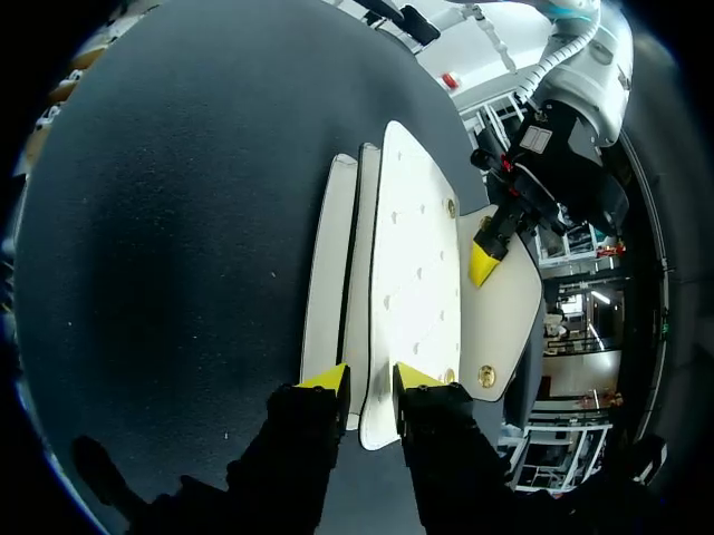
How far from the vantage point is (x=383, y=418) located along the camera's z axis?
10.5cm

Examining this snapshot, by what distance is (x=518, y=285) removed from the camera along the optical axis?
169mm

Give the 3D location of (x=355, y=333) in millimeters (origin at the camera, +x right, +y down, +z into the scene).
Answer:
(-7, 27, 109)

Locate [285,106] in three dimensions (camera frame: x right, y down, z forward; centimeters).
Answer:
(-6.9, -13.8, 14.6)

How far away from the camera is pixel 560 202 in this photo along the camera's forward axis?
0.467 feet

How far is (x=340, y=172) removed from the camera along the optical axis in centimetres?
17.0

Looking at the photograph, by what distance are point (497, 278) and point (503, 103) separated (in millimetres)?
3964

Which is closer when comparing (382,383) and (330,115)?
(382,383)

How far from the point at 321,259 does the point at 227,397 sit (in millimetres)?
104

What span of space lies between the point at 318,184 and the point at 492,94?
3.811 metres

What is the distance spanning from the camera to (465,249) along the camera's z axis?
22.2 centimetres

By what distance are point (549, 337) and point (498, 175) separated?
216.71 inches

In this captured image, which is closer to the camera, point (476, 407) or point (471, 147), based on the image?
point (476, 407)

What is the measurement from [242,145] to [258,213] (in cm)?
5.1

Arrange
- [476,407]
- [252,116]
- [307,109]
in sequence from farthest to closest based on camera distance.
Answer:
[476,407] > [307,109] > [252,116]

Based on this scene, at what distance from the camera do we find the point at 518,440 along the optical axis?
1.101m

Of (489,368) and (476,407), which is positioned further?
(476,407)

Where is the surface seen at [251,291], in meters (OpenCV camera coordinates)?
(-0.067, 0.009, 0.121)

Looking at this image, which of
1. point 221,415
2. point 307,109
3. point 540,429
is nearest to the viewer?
point 221,415

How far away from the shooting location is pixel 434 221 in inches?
6.60

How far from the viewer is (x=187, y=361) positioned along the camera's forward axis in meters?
0.089

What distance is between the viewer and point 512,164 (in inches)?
5.62

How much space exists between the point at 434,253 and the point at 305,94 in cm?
18.2
